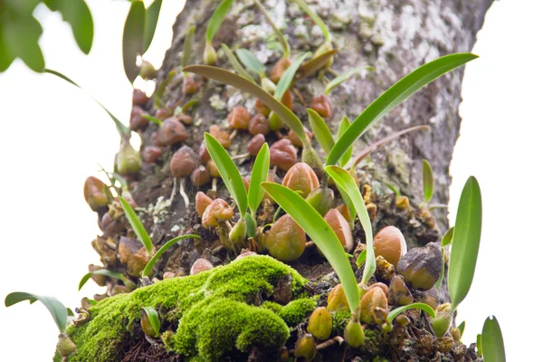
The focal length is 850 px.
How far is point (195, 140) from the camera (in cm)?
64.1
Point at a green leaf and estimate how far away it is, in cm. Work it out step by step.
Location: (395, 98)
Edge pixels: (327, 159), (461, 52)
Span in the image = sqrt((461 - 327)^2 + (159 - 52)^2) = 171 px
Real span: about 10.0 cm
Distance from the camera = focal length * real span / span in the image = 850 * 10.0 / 171 = 49.7 cm
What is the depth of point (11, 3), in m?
0.57
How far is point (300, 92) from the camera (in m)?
0.65
